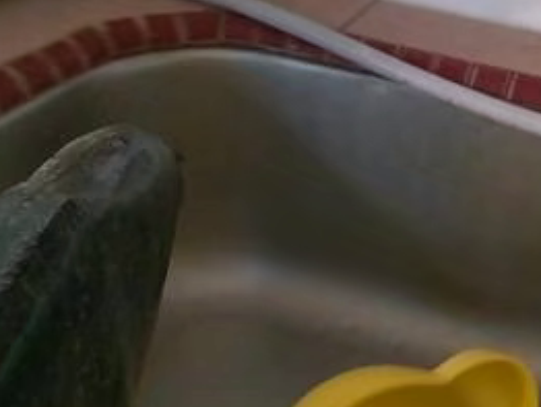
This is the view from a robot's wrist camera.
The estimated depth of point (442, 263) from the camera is 41.3 centimetres.
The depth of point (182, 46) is 41.0 centimetres.
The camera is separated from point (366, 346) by 42.3 centimetres.
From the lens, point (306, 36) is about 39.9 centimetres away.
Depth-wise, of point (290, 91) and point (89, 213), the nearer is point (89, 213).
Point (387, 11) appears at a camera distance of 44.1 centimetres.
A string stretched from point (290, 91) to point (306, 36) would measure 2.9 centimetres.
